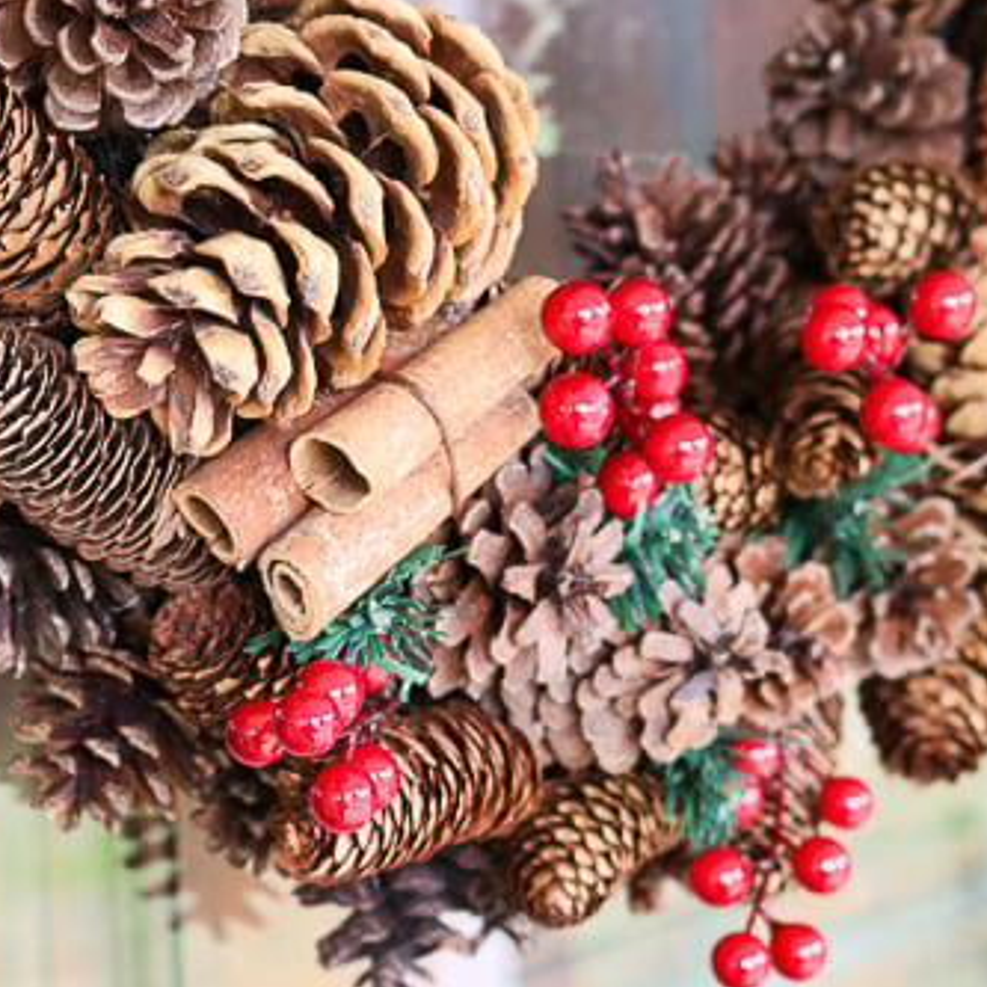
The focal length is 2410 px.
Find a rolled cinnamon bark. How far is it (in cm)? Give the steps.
Position in the image: (386, 523)
Edge pixels: (274, 609), (537, 410)
Span in pixels = sqrt((537 - 274)^2 + (609 - 410)^2) = 330 px
Real span ≈ 6.5 cm
Distance = focal length * real span / span in pixels = 2410 * 6.5 / 330 = 47.5 cm
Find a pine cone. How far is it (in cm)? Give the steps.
Position in the image: (529, 603)
Edge pixels: (537, 449), (540, 760)
Span in pixels = sqrt((540 - 537)^2 + (760 - 449)^2) = 311 px
Real span ≈ 6.5 cm
Distance = focal length * real span / span in pixels = 2410 * 6.5 / 311 = 50.4 cm
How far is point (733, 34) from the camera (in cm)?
63.7
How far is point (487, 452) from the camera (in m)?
0.494
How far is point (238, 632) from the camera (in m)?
0.481
